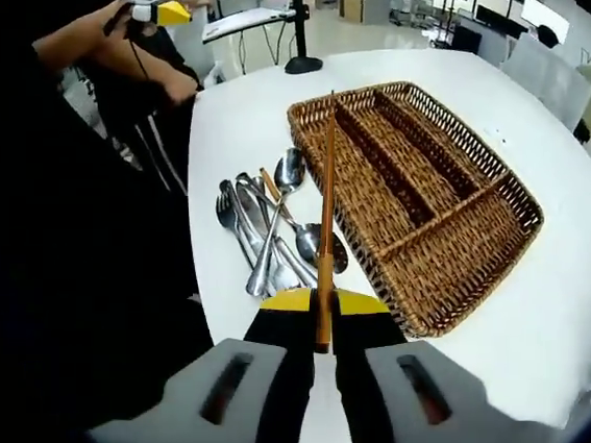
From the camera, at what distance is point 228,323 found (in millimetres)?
215

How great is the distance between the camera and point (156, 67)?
33.7cm

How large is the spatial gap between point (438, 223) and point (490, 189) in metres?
0.112

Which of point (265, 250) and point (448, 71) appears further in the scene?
point (448, 71)

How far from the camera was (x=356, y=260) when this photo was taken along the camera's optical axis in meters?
0.234

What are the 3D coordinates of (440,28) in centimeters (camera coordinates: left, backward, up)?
(-293.8, -245.7, 398.2)

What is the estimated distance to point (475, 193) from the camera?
7.59 inches

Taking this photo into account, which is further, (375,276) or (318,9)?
(318,9)

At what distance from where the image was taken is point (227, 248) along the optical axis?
26.3 cm

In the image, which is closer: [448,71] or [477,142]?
[477,142]

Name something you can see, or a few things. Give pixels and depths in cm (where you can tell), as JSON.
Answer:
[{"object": "thin wooden-handled utensil", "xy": [327, 202]}, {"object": "brown wicker tray", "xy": [450, 207]}, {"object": "white table", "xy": [257, 108], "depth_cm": 40.0}]

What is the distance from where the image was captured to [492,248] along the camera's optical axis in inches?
7.80

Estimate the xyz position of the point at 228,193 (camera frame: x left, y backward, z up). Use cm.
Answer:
(9.4, -29.6, 3.7)

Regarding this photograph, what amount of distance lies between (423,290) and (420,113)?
32.3 centimetres

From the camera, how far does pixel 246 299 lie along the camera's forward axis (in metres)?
0.227

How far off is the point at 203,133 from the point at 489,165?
51.3cm

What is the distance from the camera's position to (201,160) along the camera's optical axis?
34.8cm

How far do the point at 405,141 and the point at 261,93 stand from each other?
333 mm
